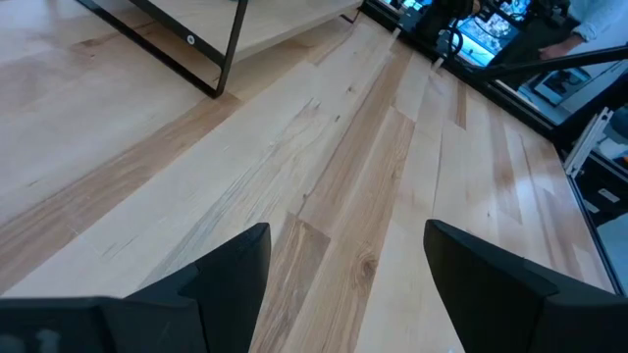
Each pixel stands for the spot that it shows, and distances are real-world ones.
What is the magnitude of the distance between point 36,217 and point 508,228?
443 millimetres

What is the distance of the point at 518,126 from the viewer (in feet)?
2.151

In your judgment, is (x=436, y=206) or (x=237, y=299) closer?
(x=237, y=299)

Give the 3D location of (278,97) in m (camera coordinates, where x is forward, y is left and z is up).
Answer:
(0.339, 0.042, 0.088)

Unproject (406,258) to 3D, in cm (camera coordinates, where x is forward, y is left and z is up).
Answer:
(27.7, -7.8, -6.8)

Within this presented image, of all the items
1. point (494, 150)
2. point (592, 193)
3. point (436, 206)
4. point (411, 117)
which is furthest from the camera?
point (592, 193)

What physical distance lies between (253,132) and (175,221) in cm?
11.4

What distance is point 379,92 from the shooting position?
45.7 cm

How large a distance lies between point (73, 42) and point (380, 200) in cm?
29.7

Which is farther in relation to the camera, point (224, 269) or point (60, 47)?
point (60, 47)

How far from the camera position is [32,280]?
15.4 cm

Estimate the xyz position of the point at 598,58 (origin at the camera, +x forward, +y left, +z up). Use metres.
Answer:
(0.576, -0.514, 0.223)

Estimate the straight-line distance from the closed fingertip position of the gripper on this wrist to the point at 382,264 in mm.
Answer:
165

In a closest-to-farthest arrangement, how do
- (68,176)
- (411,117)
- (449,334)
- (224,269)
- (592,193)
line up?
1. (224,269)
2. (68,176)
3. (449,334)
4. (411,117)
5. (592,193)

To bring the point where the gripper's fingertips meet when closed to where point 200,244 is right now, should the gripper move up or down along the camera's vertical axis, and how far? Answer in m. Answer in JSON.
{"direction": "down", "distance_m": 0.022}

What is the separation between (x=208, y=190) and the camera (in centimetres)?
23.0

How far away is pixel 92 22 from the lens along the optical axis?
282 millimetres

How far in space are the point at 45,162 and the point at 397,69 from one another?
0.503 meters

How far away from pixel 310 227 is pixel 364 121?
18.7 centimetres

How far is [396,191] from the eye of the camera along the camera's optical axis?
33.0 centimetres

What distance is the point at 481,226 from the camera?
1.185 feet

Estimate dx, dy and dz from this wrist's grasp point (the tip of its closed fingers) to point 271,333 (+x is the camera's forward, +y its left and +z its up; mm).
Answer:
(79, 37, -73)

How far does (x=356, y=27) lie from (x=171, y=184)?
496 millimetres

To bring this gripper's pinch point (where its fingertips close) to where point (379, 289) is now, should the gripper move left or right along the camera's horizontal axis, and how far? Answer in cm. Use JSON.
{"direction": "right", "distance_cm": 3.7}

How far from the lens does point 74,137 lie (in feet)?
0.683

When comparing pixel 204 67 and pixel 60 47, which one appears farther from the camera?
pixel 204 67

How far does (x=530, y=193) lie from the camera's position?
47.6 cm
